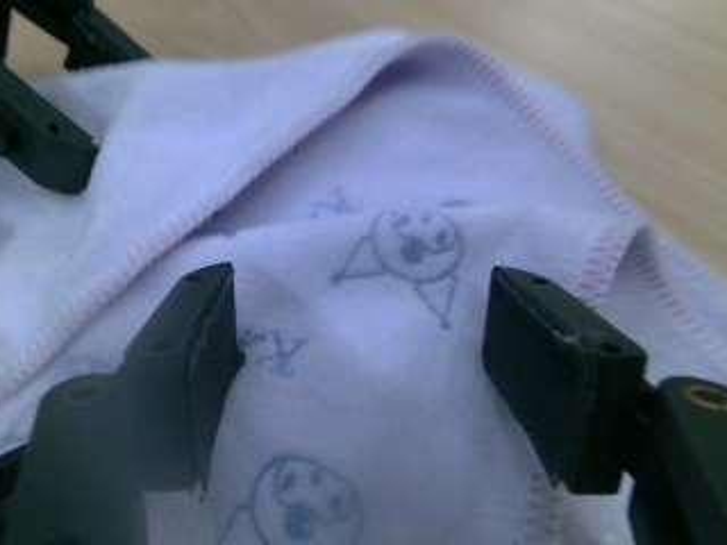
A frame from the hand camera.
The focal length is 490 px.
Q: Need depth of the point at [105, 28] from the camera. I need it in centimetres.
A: The point at [105, 28] sits about 16.6 centimetres away.
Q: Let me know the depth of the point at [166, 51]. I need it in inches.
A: 9.0 inches, roughly.
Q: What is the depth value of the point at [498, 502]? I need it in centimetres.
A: It's roughly 8.3 centimetres from the lens.
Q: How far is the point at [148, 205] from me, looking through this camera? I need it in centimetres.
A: Its depth is about 11.1 centimetres.
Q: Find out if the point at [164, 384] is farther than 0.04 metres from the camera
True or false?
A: true
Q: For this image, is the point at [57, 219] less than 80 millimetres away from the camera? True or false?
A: false
